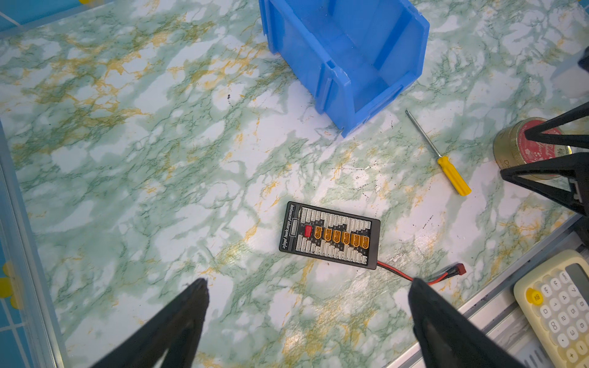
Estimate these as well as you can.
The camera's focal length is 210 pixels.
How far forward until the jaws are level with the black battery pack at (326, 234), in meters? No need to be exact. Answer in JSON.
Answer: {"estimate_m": 0.17}
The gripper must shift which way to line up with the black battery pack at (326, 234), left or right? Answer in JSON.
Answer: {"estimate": "right"}
